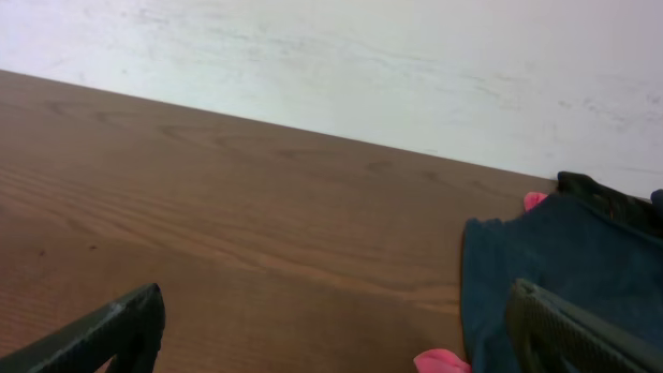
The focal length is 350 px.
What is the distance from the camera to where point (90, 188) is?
390 mm

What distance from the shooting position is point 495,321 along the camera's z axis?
30.9 cm

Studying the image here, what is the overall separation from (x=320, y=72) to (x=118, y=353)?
527 mm

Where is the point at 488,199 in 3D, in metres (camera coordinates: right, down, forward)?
(0.227, 0.019, 0.501)

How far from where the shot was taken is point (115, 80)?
0.63 meters

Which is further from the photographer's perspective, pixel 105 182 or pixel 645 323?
pixel 105 182

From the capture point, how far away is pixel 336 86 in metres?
0.56

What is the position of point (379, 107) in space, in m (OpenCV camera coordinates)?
(0.079, -0.130, 0.571)

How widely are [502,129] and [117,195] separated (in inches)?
21.73

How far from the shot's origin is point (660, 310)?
301 mm

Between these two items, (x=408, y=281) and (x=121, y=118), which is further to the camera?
(x=121, y=118)

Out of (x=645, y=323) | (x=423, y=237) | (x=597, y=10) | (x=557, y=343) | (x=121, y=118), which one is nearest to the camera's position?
(x=557, y=343)

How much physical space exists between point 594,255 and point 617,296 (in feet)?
0.19

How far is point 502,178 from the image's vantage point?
56.6 cm

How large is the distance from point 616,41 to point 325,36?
40.6 centimetres

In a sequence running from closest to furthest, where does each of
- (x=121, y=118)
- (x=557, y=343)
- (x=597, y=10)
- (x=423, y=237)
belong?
(x=557, y=343) → (x=423, y=237) → (x=597, y=10) → (x=121, y=118)

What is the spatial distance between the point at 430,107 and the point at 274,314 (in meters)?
0.41

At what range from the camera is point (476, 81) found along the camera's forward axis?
527 millimetres

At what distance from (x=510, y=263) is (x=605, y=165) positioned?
332 mm

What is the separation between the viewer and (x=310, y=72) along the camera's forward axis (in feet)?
1.84

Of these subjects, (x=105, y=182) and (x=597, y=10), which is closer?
(x=105, y=182)

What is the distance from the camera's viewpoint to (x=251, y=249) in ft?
1.14

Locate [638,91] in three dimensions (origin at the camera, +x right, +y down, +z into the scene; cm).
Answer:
(44.6, -13.8, 49.9)
